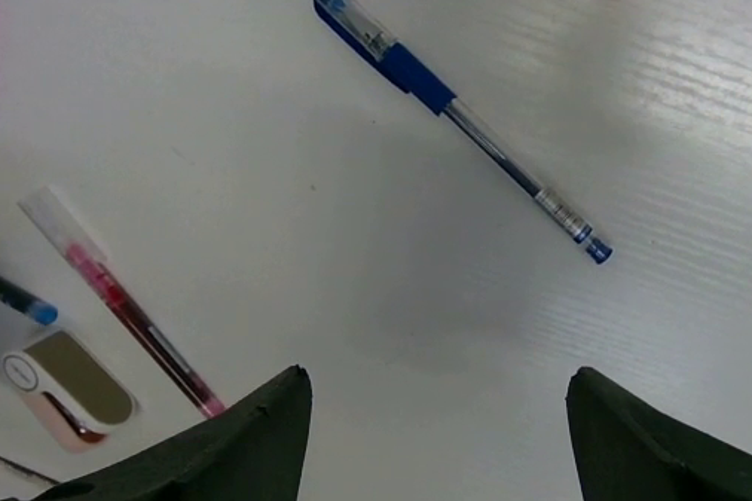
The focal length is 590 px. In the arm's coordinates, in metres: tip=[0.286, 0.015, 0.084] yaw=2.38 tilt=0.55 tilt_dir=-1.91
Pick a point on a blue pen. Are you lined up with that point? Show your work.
Blue pen: pixel (367, 36)
Going straight down, the gripper lands at: (499, 263)
Offset right in the image ≈ -0.051 m
Offset up in the image ≈ 0.087 m
Image right, in the arm's axes = (cos(yaw), sin(yaw)) = (cos(2.38), sin(2.38)) = (-0.724, 0.690)
Image up, in the arm's axes = (-sin(yaw), cos(yaw)) = (-0.690, -0.724)
Move = offset right × image right + offset up × image up = -0.051 × (-0.724, 0.690) + 0.087 × (-0.690, -0.724) = (-0.023, -0.098) m
New position = tip + move = (0.286, 0.015) + (-0.023, -0.098) = (0.263, -0.083) m
Distance to move = √((-0.023)² + (-0.098)²) = 0.101 m
Lined up (within 0.02 m)? 0.101 ≥ 0.02, so no
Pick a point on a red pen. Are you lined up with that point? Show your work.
Red pen: pixel (43, 207)
Going straight down, the gripper lands at: (499, 263)
Offset right in the image ≈ -0.225 m
Offset up in the image ≈ 0.015 m
Image right, in the arm's axes = (cos(yaw), sin(yaw)) = (cos(2.38), sin(2.38)) = (-0.724, 0.690)
Image up, in the arm's axes = (-sin(yaw), cos(yaw)) = (-0.690, -0.724)
Move = offset right × image right + offset up × image up = -0.225 × (-0.724, 0.690) + 0.015 × (-0.690, -0.724) = (0.153, -0.166) m
New position = tip + move = (0.286, 0.015) + (0.153, -0.166) = (0.439, -0.151) m
Distance to move = √(0.153² + (-0.166)²) = 0.226 m
Lined up (within 0.02 m)? 0.226 ≥ 0.02, so no
